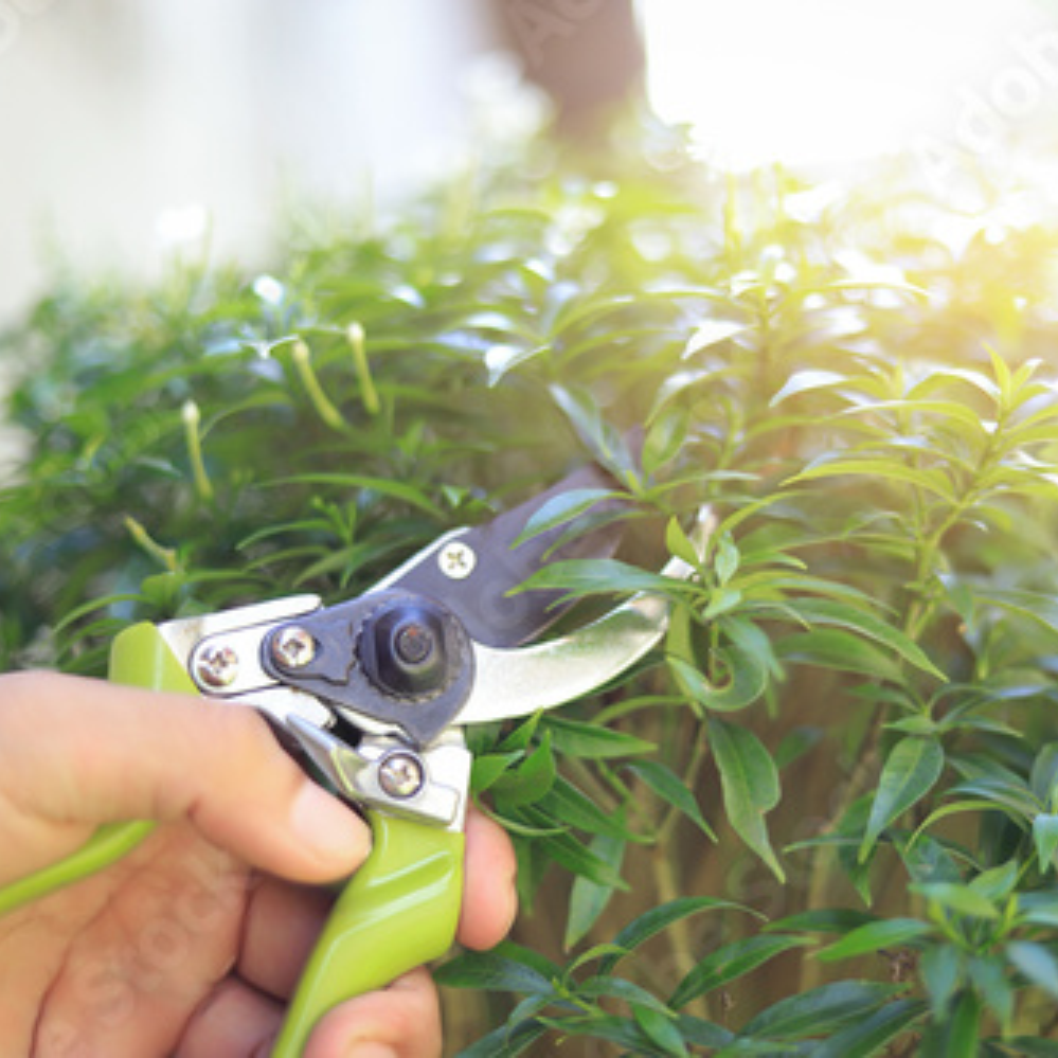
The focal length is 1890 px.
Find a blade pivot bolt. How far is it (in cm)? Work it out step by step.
Position in the image: (405, 649)
Edges: (395, 605), (417, 697)
Span in pixels = sqrt((417 - 395)**2 + (697 - 605)**2) = 95 px
Actual span ~ 1.5 cm
Distance = focal length * actual span / span in pixels = 1890 * 1.5 / 95 = 29.8 cm
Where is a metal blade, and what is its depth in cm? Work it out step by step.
Position in the image: (573, 652)
Edges: (459, 722), (713, 532)
Span in pixels = sqrt((713 - 459)**2 + (722 - 532)**2) = 317 px
Actual span ~ 5.1 cm
Distance = focal length * actual span / span in pixels = 1890 * 5.1 / 317 = 30.4 cm
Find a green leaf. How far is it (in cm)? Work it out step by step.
Position in the image: (878, 471)
Edges: (792, 474), (948, 481)
Span in pixels = sqrt((948 - 792)**2 + (481 - 474)**2) = 156 px
Actual span ~ 2.4 cm
Distance = focal length * actual span / span in pixels = 1890 * 2.4 / 156 = 29.1 cm
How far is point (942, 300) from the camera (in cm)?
36.1
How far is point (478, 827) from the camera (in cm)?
30.5
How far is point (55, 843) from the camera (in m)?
0.290
